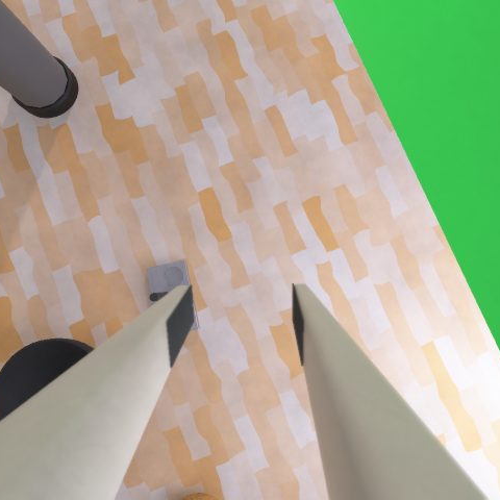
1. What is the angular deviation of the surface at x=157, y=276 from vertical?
89°
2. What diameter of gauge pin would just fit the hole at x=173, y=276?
2.8 cm
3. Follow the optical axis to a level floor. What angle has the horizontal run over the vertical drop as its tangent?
6°
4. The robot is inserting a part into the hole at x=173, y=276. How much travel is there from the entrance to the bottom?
0.7 cm
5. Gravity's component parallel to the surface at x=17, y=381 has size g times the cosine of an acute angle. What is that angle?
22°
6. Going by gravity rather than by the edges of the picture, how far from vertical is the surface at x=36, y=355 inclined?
26°
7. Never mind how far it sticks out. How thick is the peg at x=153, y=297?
1.0 cm
